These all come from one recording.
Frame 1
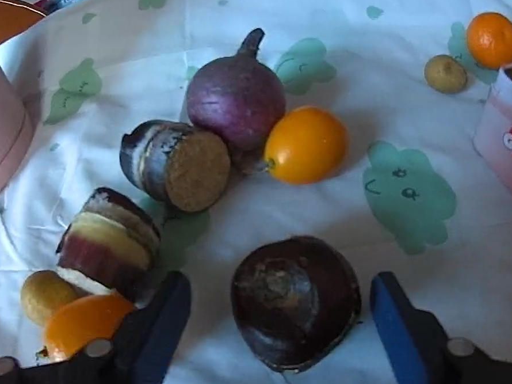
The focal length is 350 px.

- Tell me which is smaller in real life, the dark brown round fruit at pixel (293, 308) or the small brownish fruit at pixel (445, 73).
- the small brownish fruit
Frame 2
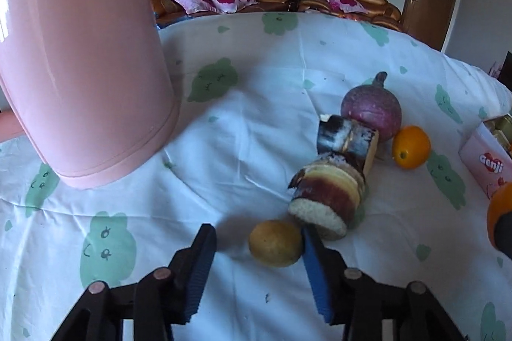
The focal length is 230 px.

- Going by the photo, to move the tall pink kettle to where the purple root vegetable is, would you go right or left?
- right
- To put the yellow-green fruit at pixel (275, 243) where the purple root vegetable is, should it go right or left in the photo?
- right
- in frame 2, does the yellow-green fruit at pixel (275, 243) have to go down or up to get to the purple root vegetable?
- up
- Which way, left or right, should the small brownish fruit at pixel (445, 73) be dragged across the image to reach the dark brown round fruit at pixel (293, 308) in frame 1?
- left
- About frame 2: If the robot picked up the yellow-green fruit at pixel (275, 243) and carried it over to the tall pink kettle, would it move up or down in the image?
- up
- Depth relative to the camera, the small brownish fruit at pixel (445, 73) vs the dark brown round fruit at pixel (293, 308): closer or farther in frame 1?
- farther
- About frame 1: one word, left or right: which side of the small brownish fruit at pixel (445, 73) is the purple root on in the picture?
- left
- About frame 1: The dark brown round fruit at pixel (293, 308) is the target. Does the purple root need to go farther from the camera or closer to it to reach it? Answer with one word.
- closer
